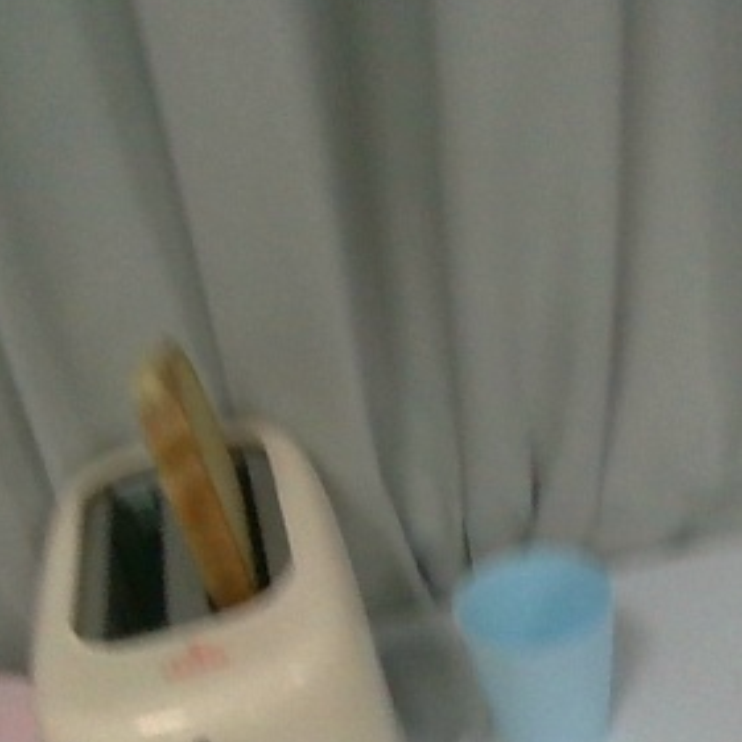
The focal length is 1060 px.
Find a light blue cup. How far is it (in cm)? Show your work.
Location: (532, 611)
Edges: (471, 654), (611, 654)
Size in the image = 611 − 471 = 140 px
Physical size ≈ 6.4 cm
Distance = focal length × physical size ÷ size in the image = 1060 × 6.4 ÷ 140 = 48.5 cm
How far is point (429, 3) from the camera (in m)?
0.420
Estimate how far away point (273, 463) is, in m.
0.488
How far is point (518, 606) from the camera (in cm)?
52.8
